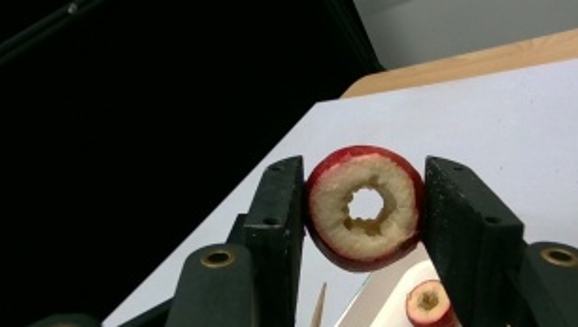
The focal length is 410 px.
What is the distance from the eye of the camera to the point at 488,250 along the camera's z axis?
6.5cm

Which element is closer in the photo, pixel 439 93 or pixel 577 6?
pixel 439 93

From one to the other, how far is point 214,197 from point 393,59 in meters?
1.014

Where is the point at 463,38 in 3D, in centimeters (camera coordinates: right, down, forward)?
(66.3, -47.3, 149.4)

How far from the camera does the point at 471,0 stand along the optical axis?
1397 mm

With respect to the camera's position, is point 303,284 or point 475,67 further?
point 475,67

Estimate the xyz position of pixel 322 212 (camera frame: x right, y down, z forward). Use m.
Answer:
(0.007, 0.010, 0.081)

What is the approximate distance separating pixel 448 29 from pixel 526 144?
4.581 feet

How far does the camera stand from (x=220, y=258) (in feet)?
0.222

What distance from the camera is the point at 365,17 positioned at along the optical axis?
1.716 meters

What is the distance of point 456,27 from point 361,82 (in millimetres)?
1070

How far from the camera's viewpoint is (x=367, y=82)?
616 mm

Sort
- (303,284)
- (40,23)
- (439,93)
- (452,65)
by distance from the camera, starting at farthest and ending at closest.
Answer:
(40,23)
(452,65)
(439,93)
(303,284)

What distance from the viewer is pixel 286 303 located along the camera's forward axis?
0.231 ft

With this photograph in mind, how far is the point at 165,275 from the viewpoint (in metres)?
0.489

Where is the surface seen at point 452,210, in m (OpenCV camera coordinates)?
(0.032, 0.009, 0.076)

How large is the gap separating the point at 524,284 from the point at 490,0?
5.130ft

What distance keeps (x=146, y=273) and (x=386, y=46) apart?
127.8 cm

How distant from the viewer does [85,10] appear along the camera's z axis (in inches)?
40.99

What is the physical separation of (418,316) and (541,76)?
25.3cm

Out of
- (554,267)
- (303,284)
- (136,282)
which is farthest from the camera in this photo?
(136,282)

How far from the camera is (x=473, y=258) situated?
6.9cm

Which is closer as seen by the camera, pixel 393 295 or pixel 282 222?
pixel 282 222
